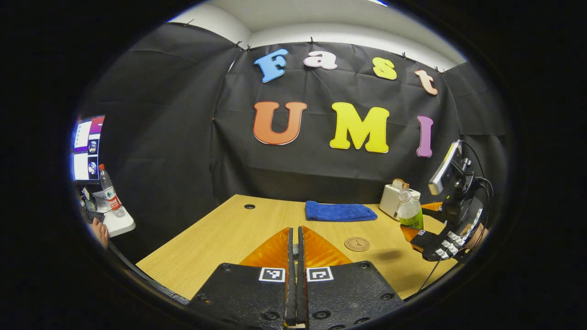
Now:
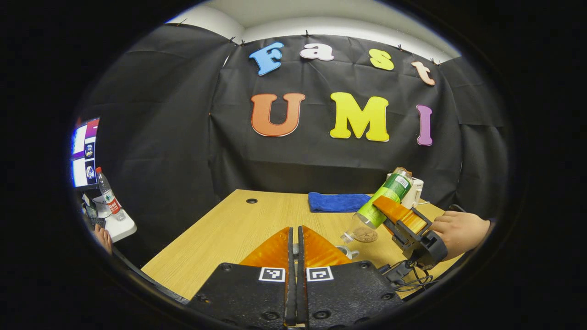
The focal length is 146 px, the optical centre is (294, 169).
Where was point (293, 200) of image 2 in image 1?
[290, 208]
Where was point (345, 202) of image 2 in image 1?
[341, 211]
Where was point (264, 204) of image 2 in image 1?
[262, 210]
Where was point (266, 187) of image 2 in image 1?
[265, 194]
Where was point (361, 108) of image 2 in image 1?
[362, 119]
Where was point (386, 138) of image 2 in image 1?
[385, 150]
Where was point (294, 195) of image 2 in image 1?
[292, 203]
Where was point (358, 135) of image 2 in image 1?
[358, 146]
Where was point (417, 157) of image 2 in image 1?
[416, 169]
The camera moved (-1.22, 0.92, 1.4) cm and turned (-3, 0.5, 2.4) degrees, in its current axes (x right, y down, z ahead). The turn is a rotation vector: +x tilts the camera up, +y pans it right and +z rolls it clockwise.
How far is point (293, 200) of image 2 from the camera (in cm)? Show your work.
Match in image 1: (290, 208)
Lens distortion: too large to triangulate
Estimated depth ~ 66.3 cm
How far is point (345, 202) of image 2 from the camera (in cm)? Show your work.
Match in image 1: (341, 211)
Lens distortion: too large to triangulate
Estimated depth ~ 59.7 cm
